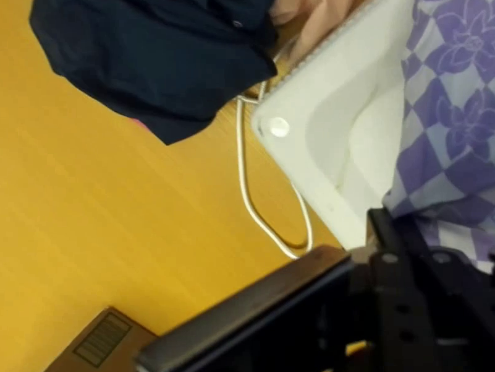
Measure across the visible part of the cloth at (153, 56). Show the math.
Physical span ≈ 17.0 cm
Opposite edges: (47, 56), (267, 56)
Apparent span = 267 - 47 = 220 px
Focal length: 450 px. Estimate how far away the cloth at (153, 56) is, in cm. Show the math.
Distance from the camera = focal length · physical span / apparent span = 450 · 17.0 / 220 = 34.8 cm
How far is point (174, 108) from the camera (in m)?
0.38
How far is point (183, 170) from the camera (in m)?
0.51
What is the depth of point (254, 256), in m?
0.53
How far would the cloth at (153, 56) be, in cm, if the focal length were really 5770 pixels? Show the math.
Distance from the camera = focal length · physical span / apparent span = 5770 · 17.0 / 220 = 445.9 cm
